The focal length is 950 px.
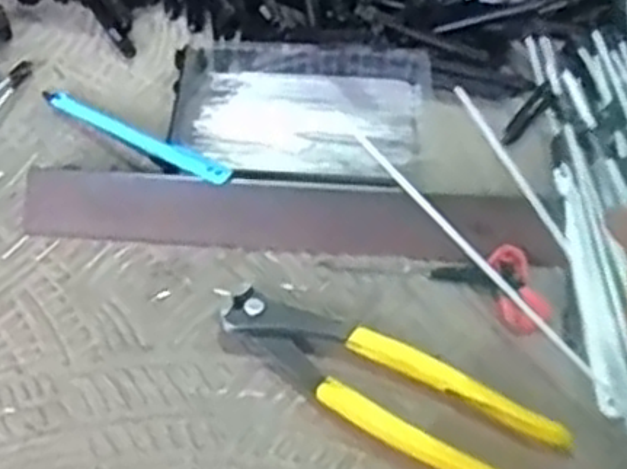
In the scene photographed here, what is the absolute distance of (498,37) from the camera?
2.000ft

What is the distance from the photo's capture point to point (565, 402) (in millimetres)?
453

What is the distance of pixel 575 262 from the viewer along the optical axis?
19.63 inches

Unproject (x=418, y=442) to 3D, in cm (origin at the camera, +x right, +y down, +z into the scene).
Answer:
(4.6, 9.2, 43.5)

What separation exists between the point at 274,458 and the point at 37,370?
0.121 metres

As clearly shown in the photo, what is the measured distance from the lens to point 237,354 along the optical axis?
0.464m

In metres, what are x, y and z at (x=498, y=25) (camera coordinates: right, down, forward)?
(0.118, -0.133, 0.607)

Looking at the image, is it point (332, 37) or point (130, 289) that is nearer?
point (130, 289)

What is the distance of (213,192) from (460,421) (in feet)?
0.551

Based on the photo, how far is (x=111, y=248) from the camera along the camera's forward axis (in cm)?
50.3

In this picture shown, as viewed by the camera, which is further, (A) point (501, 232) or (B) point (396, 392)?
(A) point (501, 232)

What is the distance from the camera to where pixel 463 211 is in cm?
51.2

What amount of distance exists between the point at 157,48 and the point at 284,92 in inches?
3.94

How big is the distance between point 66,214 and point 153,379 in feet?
0.374

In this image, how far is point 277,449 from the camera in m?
0.431

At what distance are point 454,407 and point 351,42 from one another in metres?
0.241

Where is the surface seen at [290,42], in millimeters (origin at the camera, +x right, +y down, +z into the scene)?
(-15, -121, 593)

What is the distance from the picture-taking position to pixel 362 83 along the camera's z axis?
0.578 m

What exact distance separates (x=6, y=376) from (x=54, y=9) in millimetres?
304

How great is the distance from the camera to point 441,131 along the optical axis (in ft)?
1.862

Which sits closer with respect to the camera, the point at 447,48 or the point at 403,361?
the point at 403,361

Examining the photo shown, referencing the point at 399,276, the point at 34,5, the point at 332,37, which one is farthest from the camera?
the point at 34,5

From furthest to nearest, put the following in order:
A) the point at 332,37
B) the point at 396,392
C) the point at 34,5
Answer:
the point at 34,5
the point at 332,37
the point at 396,392
